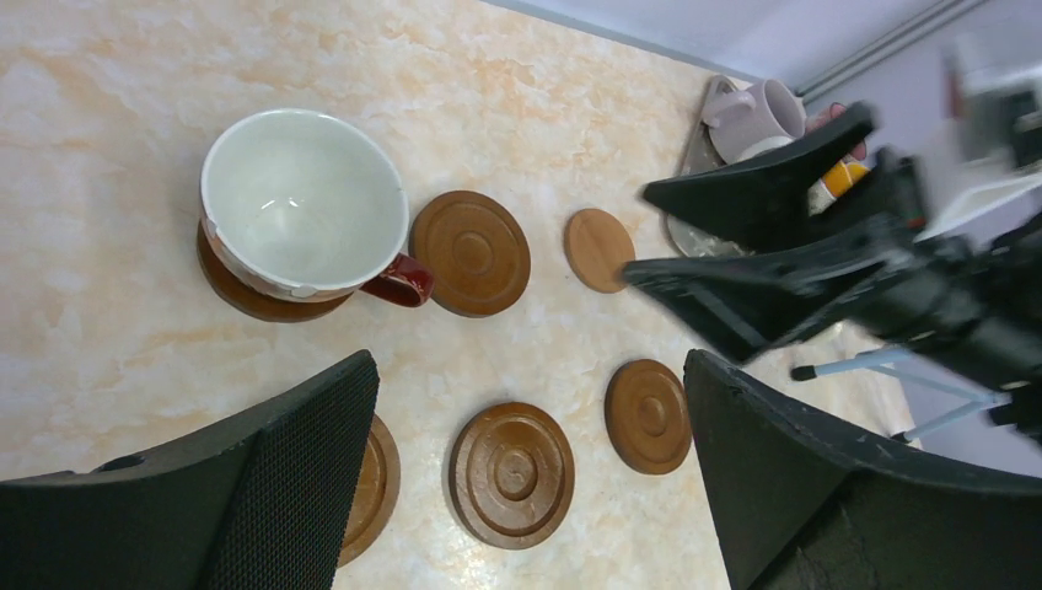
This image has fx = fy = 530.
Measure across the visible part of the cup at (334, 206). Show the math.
Actual size ~ 11.0 cm
Edges: (203, 201), (408, 210)
Apparent size = sqrt((408 - 203)**2 + (210 - 201)**2) = 205 px
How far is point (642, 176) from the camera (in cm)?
62.1
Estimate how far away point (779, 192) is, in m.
0.292
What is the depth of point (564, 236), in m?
0.522
